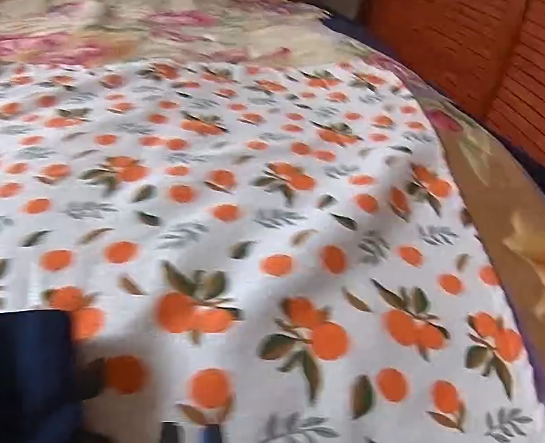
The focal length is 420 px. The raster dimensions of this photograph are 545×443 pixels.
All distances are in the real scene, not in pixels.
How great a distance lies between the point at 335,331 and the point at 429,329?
0.072 m

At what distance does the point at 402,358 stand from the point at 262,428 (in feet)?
0.344

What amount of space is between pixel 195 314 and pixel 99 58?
535 mm

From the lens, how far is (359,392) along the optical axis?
227 millimetres

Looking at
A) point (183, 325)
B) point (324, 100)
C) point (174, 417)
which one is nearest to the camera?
point (174, 417)

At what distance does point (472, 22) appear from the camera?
74.5cm

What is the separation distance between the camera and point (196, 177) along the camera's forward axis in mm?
368

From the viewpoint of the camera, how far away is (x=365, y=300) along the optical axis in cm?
28.3

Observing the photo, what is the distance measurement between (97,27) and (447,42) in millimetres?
736

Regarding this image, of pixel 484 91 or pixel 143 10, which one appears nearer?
pixel 484 91

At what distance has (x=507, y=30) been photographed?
2.115 ft

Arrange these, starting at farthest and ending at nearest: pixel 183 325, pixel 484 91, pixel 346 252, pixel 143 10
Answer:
pixel 143 10 > pixel 484 91 > pixel 346 252 > pixel 183 325

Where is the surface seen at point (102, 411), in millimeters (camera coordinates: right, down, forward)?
(-86, 94, 188)

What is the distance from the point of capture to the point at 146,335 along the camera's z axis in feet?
0.760

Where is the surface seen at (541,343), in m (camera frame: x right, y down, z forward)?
(0.214, 0.077, 0.276)

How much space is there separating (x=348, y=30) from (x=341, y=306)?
100.1 centimetres

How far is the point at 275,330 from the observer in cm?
25.0

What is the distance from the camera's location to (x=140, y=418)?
190 millimetres

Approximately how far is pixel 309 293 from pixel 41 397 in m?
0.176

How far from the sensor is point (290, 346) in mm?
244

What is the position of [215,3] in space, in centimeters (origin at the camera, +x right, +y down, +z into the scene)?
(-12.5, -60.8, 105.5)

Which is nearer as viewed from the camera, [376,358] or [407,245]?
[376,358]
